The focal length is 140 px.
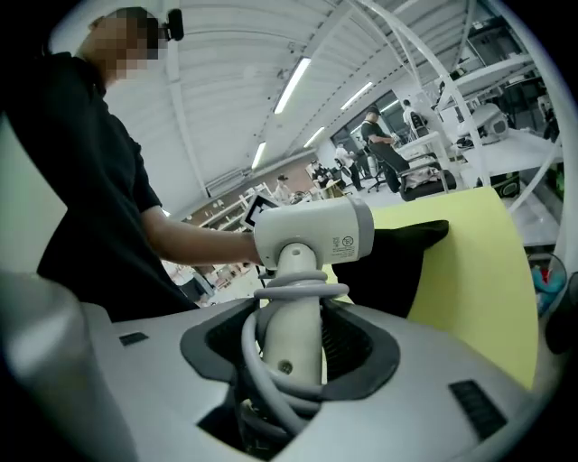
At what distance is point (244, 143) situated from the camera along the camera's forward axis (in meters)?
3.212

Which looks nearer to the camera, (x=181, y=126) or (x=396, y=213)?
(x=396, y=213)

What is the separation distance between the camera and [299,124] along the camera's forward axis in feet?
12.576

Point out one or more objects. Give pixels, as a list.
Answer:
- dryer [316, 230]

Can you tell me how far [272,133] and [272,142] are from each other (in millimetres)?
501

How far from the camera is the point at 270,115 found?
265.3 centimetres

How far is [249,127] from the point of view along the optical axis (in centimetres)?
272.7

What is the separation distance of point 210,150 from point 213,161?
0.538 metres

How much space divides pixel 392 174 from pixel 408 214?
2206mm

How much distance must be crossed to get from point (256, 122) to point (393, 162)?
121.69 inches

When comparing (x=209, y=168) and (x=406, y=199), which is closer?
(x=406, y=199)

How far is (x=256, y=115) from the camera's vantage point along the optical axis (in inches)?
94.48

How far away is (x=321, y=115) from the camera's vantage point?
374.3 cm

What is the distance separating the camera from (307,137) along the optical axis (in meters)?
4.840

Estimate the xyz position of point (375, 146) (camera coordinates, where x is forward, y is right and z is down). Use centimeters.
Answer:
(103.2, 80.5, -80.2)

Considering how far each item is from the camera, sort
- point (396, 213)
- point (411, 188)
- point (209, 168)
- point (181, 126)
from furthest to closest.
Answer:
1. point (209, 168)
2. point (181, 126)
3. point (411, 188)
4. point (396, 213)

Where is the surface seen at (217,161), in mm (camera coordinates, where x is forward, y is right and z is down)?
(3233, -1954, -1914)

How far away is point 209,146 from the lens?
2.476 metres
